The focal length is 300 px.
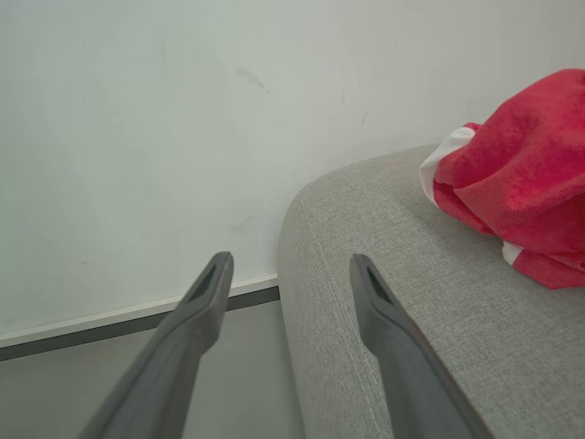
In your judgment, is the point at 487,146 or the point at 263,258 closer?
the point at 487,146

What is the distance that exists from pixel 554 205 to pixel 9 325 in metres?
0.81

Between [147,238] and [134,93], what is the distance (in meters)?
0.23

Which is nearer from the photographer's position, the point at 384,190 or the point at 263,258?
the point at 384,190

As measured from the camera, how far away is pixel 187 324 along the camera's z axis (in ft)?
0.26

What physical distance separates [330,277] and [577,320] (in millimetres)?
147

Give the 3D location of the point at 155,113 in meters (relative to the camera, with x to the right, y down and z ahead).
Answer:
(-0.186, -0.143, 0.415)

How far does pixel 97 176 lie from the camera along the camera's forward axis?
1.448ft

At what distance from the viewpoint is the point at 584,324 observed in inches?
5.38

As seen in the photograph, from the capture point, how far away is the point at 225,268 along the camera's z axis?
98 millimetres

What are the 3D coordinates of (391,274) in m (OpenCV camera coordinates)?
(0.068, 0.038, 0.203)

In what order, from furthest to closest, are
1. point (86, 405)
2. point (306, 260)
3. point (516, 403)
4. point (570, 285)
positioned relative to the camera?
point (86, 405)
point (306, 260)
point (570, 285)
point (516, 403)

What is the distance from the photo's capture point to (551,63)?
18.36 inches

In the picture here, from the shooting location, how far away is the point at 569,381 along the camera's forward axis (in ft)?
0.39

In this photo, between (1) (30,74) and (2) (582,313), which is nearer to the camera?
(2) (582,313)

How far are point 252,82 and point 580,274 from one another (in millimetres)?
401

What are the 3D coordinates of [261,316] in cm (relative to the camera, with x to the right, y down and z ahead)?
(-6.6, 20.0, 60.3)

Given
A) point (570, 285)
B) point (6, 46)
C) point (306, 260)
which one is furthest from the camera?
point (6, 46)

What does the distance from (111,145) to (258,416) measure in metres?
0.46

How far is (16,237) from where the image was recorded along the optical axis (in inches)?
18.27

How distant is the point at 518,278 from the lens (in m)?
0.17

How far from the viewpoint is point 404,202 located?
255 millimetres

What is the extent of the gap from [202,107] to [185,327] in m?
0.40
